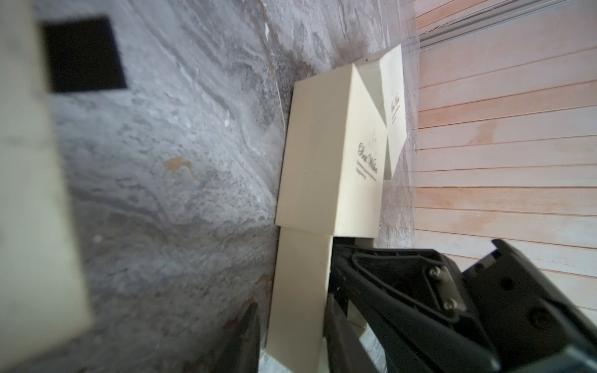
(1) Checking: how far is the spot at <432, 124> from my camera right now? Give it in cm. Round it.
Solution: The spot at <432, 124> sits about 68 cm away.
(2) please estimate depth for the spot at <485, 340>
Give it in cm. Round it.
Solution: I'd estimate 9 cm.
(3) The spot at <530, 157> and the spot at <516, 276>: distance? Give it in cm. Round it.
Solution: Around 70 cm, point to point.
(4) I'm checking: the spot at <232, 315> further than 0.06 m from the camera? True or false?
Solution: true
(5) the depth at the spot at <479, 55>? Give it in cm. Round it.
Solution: That's 61 cm.
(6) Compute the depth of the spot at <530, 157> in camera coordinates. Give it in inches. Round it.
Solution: I'd estimate 22 in.
